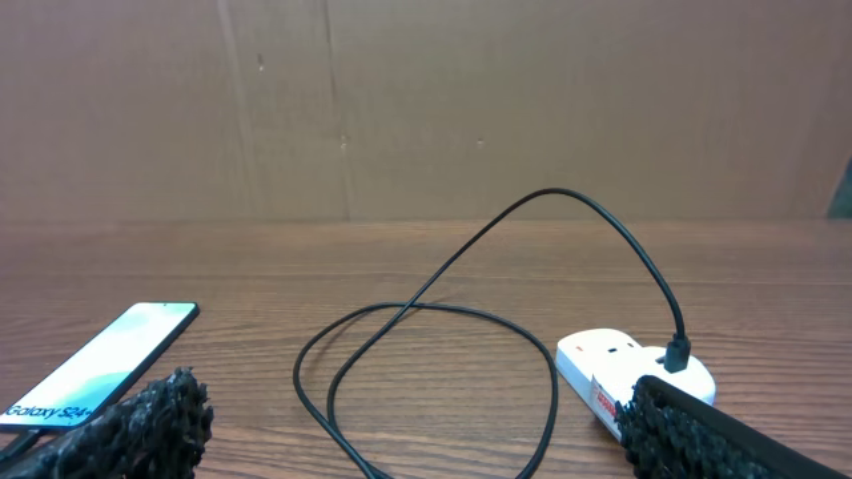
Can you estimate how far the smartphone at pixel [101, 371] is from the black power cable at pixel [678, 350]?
44.2 centimetres
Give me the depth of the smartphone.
36.2 centimetres
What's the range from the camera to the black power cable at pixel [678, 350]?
26.2 centimetres
